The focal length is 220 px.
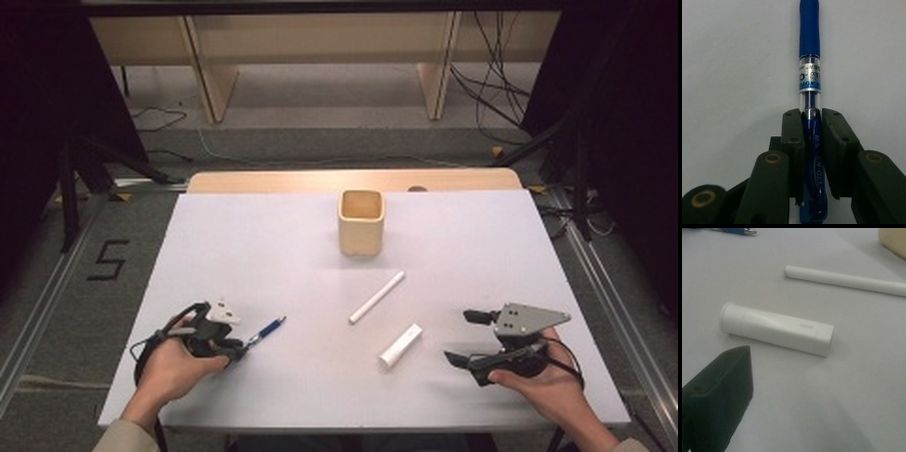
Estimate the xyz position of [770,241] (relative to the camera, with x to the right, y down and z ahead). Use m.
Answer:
(-0.032, -0.136, 0.314)

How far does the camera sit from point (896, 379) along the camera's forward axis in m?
0.16

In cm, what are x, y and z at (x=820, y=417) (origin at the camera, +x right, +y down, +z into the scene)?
(1.8, 5.2, 14.6)

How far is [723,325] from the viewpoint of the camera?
0.19 meters

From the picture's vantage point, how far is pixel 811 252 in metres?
0.29

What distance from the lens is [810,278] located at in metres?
0.25

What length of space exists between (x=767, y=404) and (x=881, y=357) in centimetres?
9.7

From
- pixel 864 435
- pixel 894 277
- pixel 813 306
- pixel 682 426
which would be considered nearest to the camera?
pixel 682 426

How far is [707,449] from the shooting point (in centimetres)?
6.9

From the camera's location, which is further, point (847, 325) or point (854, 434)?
point (847, 325)

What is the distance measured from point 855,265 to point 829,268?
3.3 cm

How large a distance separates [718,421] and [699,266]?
249 mm

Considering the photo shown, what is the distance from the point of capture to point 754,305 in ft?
0.74

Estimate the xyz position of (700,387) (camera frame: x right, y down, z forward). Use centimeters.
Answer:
(-2.8, 1.4, 6.9)

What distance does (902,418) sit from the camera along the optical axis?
0.14 m

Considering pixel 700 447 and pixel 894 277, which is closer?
pixel 700 447

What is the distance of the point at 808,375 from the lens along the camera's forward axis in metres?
0.17

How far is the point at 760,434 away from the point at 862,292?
0.17 meters

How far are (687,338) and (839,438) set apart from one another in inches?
5.78

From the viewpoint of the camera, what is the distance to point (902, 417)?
14.3 cm

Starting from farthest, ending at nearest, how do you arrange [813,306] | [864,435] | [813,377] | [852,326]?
[813,306] > [852,326] > [813,377] > [864,435]

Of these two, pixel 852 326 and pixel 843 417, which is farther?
pixel 852 326
